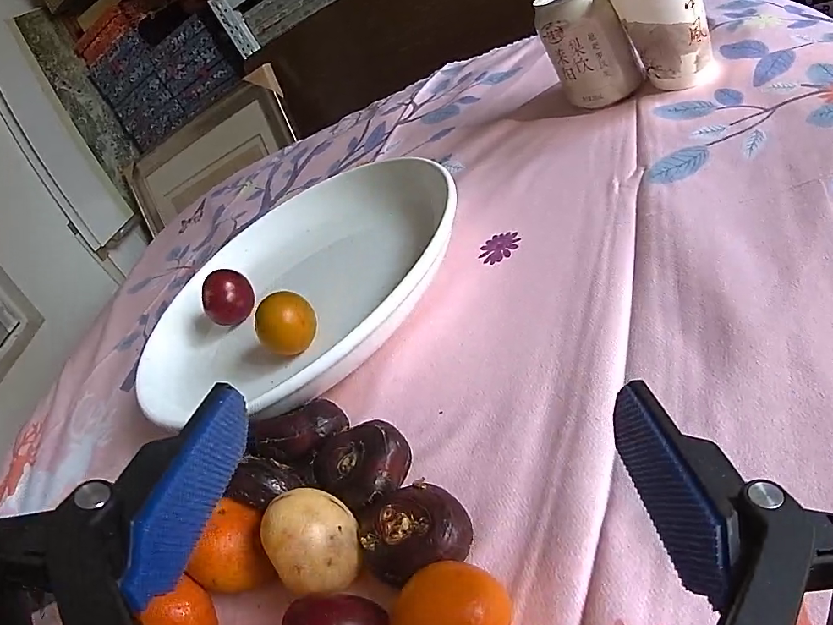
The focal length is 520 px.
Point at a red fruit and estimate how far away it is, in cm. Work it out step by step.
Location: (228, 296)
Endpoints: (228, 269), (228, 326)
Size in pixels = 326 − 269 = 57 px
Actual size ≈ 4.1 cm
Distance from the camera = focal length × actual size / size in pixels = 520 × 4.1 / 57 = 37.4 cm
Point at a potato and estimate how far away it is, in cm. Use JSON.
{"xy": [309, 532], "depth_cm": 15.7}
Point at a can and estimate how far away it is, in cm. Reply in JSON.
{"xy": [581, 32], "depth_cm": 33.6}
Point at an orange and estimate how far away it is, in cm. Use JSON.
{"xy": [450, 616], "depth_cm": 11.8}
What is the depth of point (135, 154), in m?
1.57
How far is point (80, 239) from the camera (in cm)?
133.2
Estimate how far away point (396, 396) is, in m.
0.24
